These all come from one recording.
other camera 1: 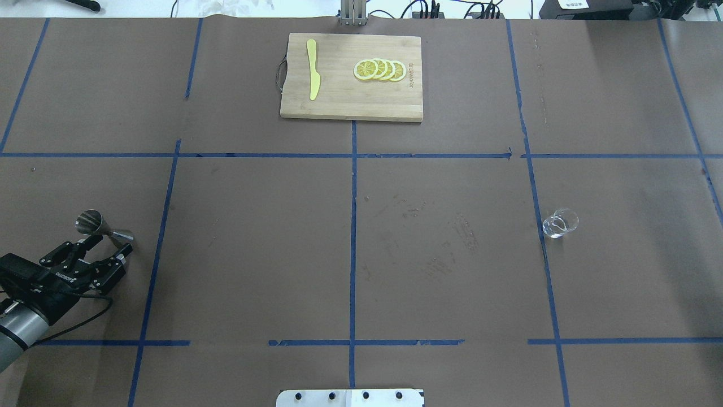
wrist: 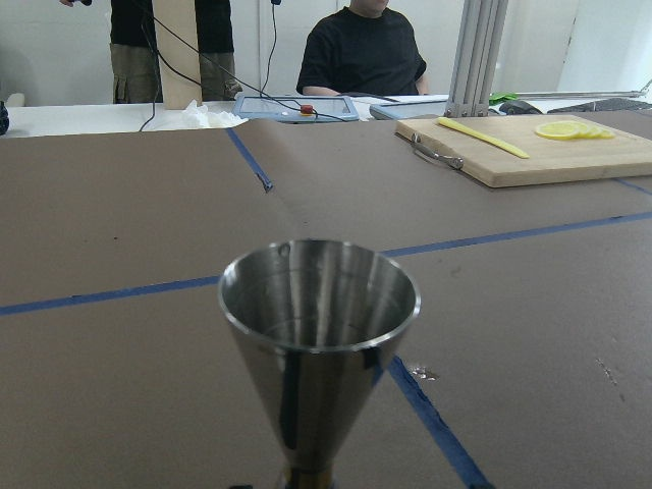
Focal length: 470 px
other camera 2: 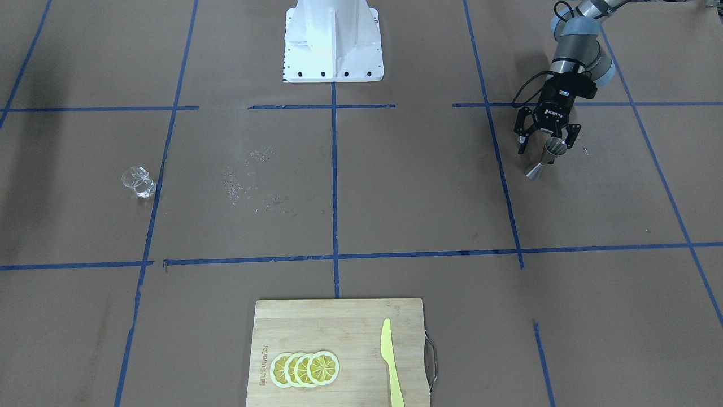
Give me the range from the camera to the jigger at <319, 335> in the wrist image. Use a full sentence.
The distance from the camera to the jigger at <319, 335> in the wrist image is 0.14 metres.
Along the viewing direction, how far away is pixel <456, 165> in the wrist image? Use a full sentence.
Seen from the camera, pixel <456, 165> in the wrist image lies at a depth of 0.56 metres.
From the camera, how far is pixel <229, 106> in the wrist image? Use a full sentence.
Seen from the camera, pixel <229, 106> in the wrist image lies at a depth of 1.26 metres.
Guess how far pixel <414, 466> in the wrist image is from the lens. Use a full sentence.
The camera sees pixel <414, 466> in the wrist image at a depth of 0.21 metres.
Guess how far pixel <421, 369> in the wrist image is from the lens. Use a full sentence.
The distance between the lens and pixel <421, 369> in the wrist image is 0.26 metres.
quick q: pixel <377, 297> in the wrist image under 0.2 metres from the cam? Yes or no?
yes
